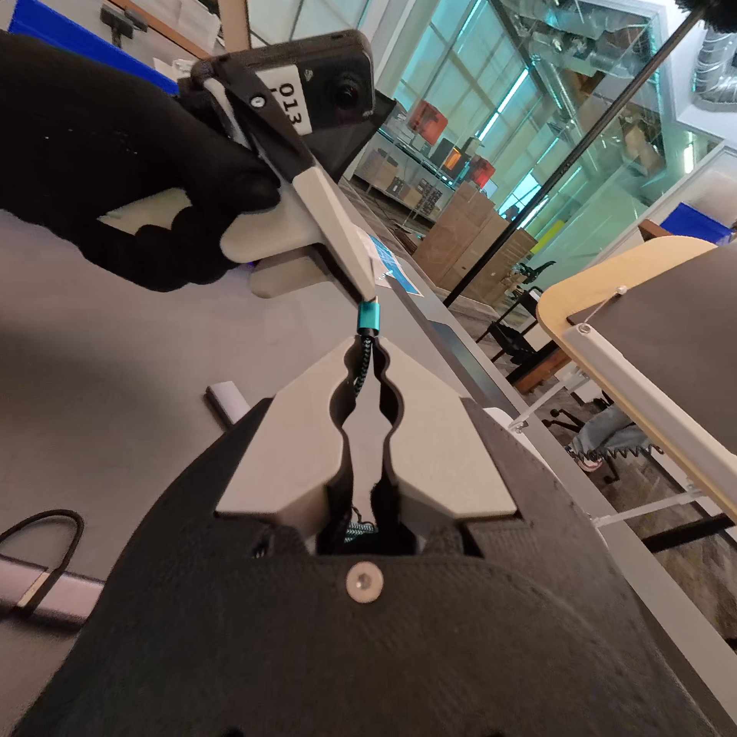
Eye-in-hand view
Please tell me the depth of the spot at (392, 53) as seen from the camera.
4056 millimetres.

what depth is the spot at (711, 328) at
317 millimetres.

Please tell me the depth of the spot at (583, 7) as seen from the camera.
3067 millimetres.

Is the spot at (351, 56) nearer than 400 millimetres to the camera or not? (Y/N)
Y.

